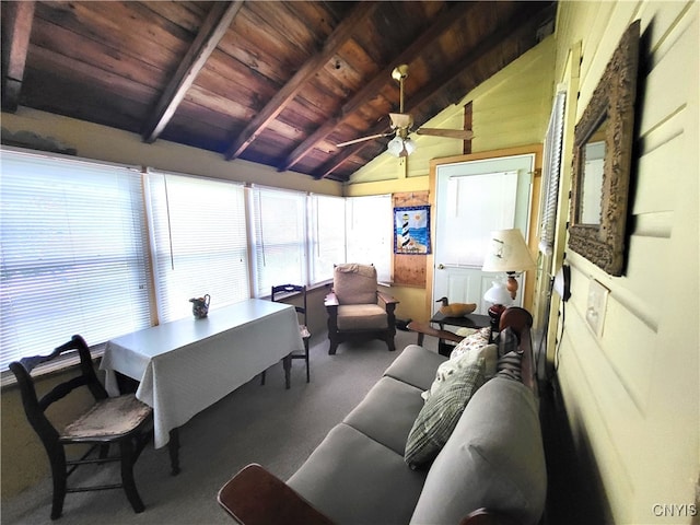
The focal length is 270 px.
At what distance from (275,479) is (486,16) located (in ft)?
11.3

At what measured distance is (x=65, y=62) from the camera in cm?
153

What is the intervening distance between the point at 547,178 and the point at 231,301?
3.05m

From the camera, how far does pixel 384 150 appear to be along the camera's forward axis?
3.94 meters

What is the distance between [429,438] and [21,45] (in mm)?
2583

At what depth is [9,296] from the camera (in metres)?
1.50

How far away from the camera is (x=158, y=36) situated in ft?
5.22

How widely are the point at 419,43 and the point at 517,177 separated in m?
1.77

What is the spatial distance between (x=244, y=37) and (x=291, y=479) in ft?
8.30

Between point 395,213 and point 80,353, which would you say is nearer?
point 80,353

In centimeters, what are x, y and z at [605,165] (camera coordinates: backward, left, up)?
(-68, -65, 25)

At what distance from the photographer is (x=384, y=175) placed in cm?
402

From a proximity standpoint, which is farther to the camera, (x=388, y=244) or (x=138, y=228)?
(x=388, y=244)

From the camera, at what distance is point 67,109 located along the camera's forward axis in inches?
66.6

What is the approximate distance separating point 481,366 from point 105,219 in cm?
247

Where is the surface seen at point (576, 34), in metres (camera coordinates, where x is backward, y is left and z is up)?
(-1.43, -1.21, 1.21)

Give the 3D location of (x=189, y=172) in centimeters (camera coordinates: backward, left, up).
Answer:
(-238, 142, 80)

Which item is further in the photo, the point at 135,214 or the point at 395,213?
the point at 395,213

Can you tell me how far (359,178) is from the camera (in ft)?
13.9

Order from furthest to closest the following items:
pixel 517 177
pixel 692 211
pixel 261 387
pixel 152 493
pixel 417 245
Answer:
pixel 417 245, pixel 517 177, pixel 261 387, pixel 152 493, pixel 692 211

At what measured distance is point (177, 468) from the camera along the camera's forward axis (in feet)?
5.29

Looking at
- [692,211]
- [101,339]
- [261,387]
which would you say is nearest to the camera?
[692,211]

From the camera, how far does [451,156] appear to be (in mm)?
3420
